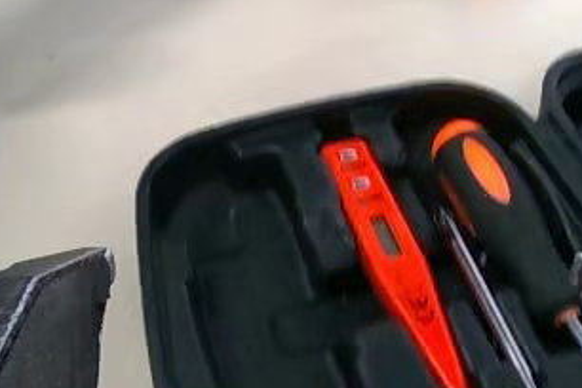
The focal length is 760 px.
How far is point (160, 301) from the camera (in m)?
0.221
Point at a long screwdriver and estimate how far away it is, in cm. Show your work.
Location: (491, 198)
Endpoints: (490, 264), (547, 224)
Size in pixels = √((547 - 490)² + (264 - 224)²) = 70 px
Actual size ≈ 2.2 cm
Distance = focal length · actual size / size in pixels = 760 · 2.2 / 70 = 23.9 cm
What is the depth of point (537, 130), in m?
0.266
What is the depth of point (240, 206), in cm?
26.9
